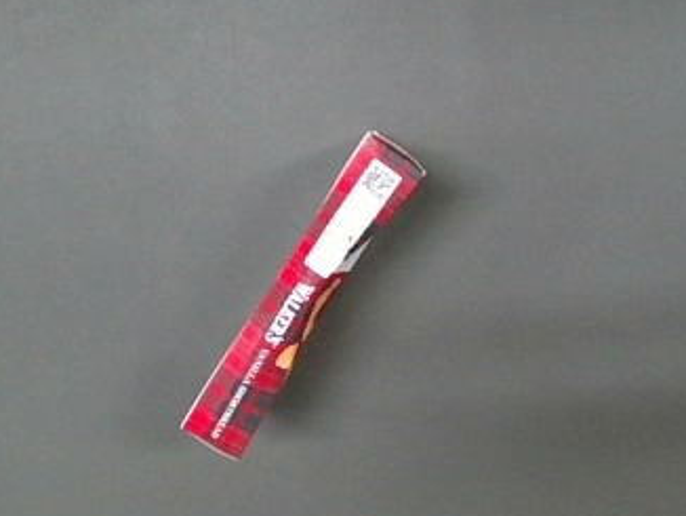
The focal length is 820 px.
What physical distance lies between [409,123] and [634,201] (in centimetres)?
16.2

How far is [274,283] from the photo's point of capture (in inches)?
21.94

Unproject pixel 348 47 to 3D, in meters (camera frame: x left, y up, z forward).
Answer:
(-0.004, 0.139, 0.541)

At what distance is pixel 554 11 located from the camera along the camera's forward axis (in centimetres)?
53.0

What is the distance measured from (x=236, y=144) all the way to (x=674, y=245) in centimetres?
30.6

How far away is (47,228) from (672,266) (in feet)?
1.407

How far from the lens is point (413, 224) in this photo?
555mm

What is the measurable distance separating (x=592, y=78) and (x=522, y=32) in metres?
0.056

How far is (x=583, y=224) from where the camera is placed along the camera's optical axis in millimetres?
548

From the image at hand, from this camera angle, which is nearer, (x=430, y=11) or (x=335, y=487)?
(x=430, y=11)

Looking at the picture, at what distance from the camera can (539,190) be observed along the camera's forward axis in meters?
0.547

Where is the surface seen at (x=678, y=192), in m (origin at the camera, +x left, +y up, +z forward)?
(-0.229, 0.044, 0.541)

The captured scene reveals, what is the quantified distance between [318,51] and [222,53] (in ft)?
0.209

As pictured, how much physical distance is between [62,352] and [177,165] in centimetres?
15.5

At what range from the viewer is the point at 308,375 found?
0.574 metres

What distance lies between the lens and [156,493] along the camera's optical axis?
0.591 meters

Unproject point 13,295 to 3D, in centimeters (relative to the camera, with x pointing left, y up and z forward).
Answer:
(22.6, -2.6, 57.7)

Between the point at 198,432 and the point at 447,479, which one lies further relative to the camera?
the point at 447,479

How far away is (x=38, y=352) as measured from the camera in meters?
0.582

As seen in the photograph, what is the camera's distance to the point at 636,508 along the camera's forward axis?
1.935ft
